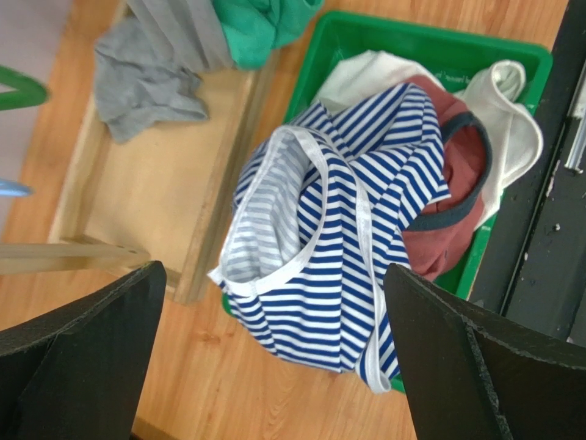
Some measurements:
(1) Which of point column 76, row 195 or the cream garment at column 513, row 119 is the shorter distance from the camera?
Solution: It looks like the cream garment at column 513, row 119 is nearer.
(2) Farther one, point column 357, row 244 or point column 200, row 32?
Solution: Probably point column 200, row 32.
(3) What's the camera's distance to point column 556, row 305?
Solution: 0.429 metres.
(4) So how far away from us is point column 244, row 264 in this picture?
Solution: I'd estimate 0.348 metres.
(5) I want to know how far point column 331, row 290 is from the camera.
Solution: Looks like 0.320 metres.
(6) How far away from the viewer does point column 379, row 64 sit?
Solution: About 0.422 metres.
